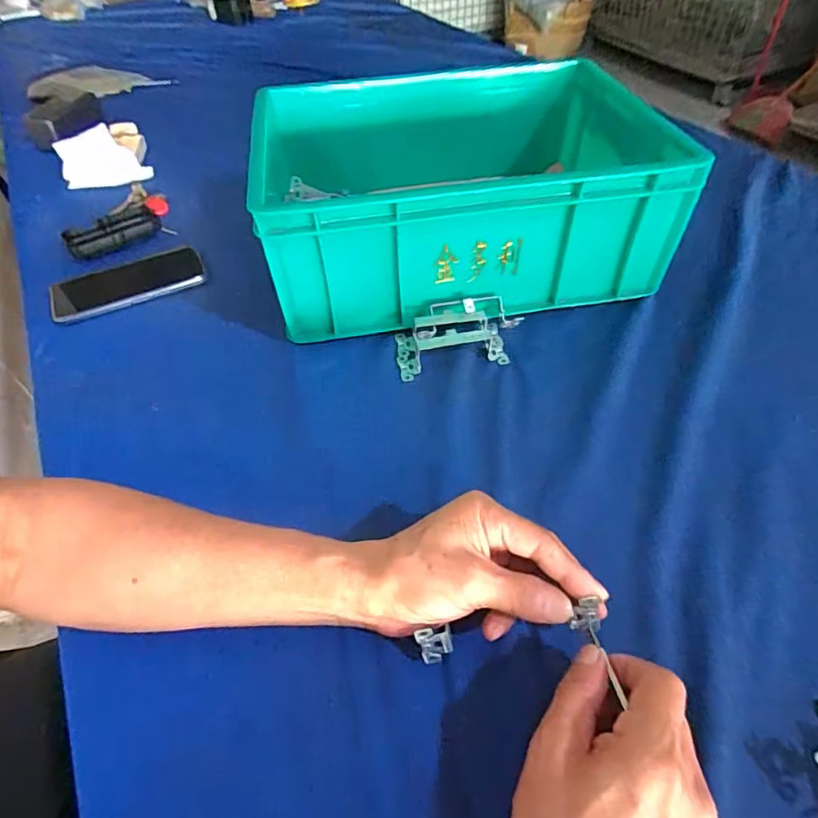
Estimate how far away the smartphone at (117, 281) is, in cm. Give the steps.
Opposite edges: (49, 307), (203, 263)
Actual size parallel to the image plane ≈ 18.5 cm
Apparent size = √((203 - 49)² + (307 - 263)²) = 160 px
Focal length ≈ 510 px
Depth = focal length · actual size / apparent size = 510 · 18.5 / 160 = 59.0 cm
